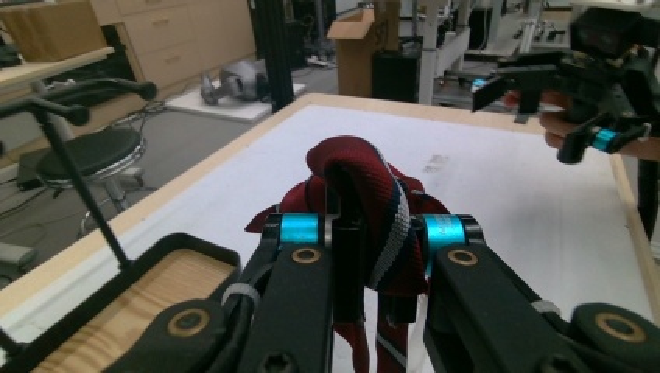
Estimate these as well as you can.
### How far from the camera would you say pixel 49,201 is? [inches] Round it. Just the number.
66

### How much distance lies between pixel 83,75 and pixel 56,187, point to point? [inches] Round it. Just the number.
64

### Let me know whether pixel 360,117 is farther from the camera than 60 in.
No.

